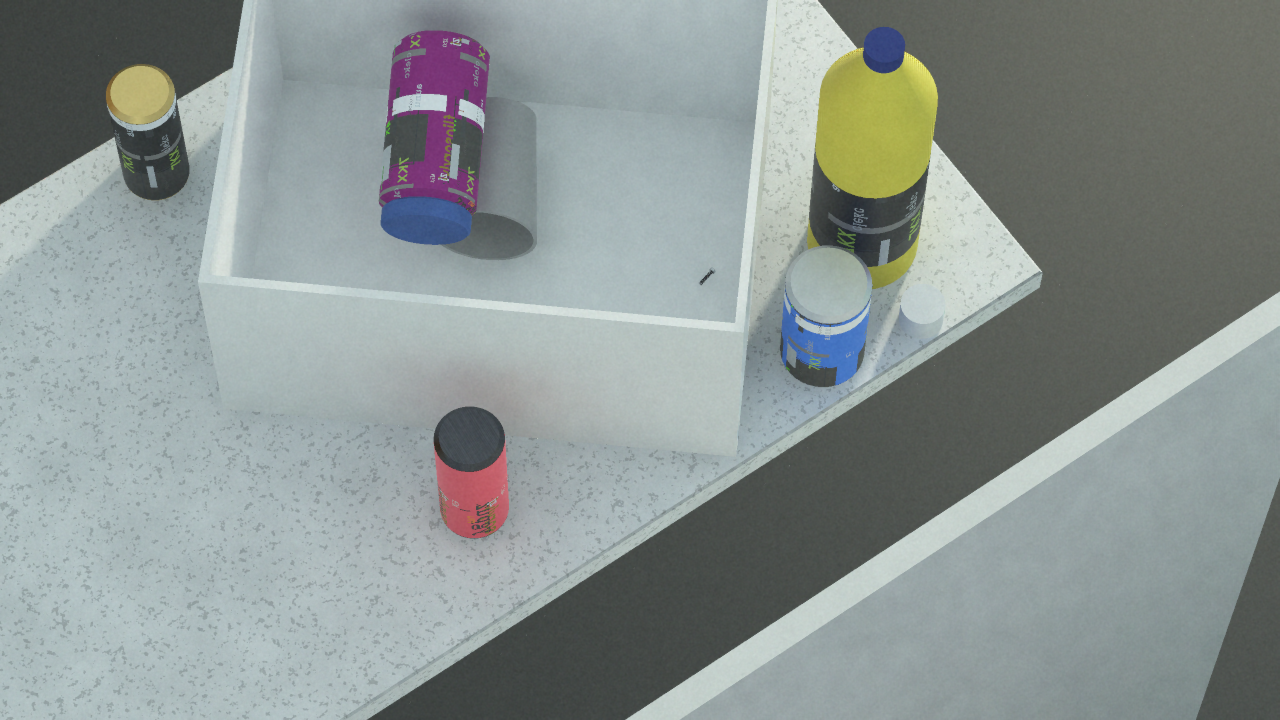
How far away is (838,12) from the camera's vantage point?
427.6 cm

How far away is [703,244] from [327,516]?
1.222 feet

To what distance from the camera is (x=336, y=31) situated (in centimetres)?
332.8

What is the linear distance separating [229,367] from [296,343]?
0.077 m

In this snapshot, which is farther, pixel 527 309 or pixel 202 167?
pixel 202 167

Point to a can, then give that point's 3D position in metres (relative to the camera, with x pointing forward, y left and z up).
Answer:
(148, 131), at (3.258, 0.379, 0.176)

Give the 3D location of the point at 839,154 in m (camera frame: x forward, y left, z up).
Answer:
(3.152, -0.149, 0.153)

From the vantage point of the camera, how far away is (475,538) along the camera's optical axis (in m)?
3.234

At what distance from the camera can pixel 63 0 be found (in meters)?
4.278

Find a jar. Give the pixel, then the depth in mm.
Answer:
[433,137], 3215 mm

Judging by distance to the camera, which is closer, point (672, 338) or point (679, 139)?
point (672, 338)

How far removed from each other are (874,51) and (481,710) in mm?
1088

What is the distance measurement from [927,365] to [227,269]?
109.5cm

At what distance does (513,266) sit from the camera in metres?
3.336

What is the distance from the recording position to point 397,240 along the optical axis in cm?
334.6

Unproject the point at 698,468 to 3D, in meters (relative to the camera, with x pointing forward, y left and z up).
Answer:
(3.265, -0.045, -0.084)

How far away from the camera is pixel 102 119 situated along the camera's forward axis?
4.219 m

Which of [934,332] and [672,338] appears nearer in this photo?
[672,338]

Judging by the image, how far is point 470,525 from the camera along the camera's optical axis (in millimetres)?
3212
